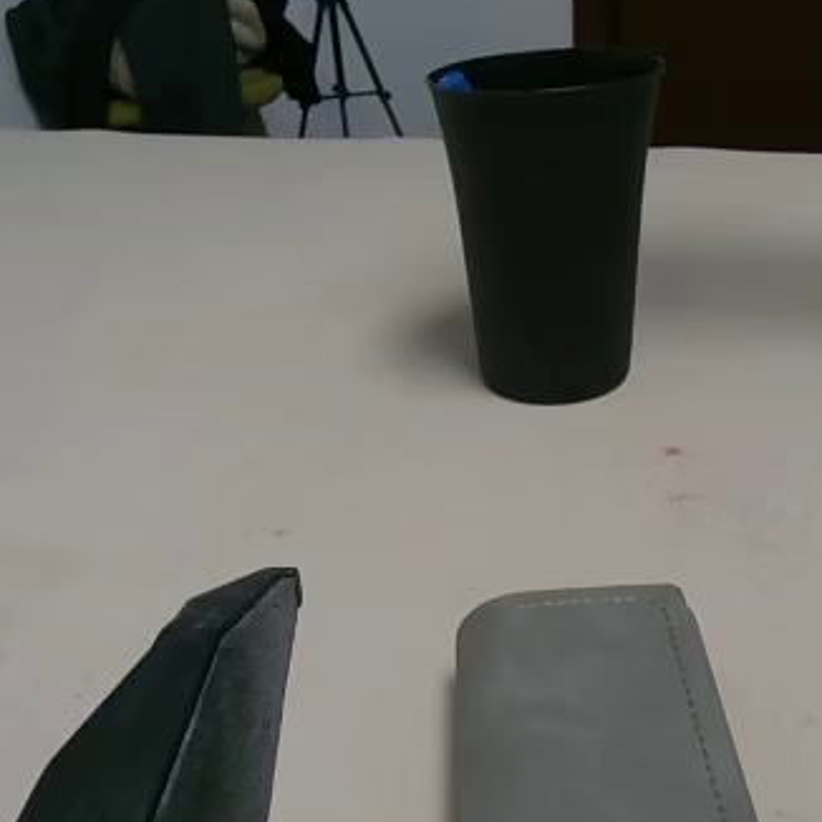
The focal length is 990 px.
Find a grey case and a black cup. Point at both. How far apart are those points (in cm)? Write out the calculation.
Grey case: pixel (598, 793), depth: about 18.8 cm
Black cup: pixel (548, 223), depth: about 33.7 cm
Difference in the image plane: about 15.0 cm
Depth difference = 33.7 - 18.8 = 14.9 cm
Total distance = sqrt(difference in the image plane^2 + depth difference^2) = sqrt(15.0^2 + 14.9^2) = 21.1 cm
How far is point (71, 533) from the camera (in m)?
0.328
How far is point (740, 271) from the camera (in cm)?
48.9
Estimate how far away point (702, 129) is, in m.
2.155
